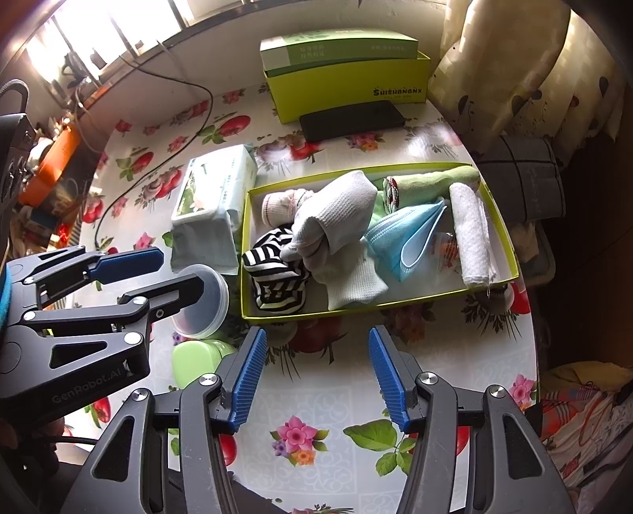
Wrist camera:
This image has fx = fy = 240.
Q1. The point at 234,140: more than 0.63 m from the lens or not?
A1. no

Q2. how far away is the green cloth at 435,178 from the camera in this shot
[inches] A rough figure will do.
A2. 8 in

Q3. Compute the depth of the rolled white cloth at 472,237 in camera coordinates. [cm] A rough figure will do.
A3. 19 cm

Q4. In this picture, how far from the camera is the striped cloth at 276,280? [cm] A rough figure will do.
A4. 21 cm

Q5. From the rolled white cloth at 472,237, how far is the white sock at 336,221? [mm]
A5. 126 mm

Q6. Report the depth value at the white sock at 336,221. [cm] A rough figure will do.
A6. 18 cm

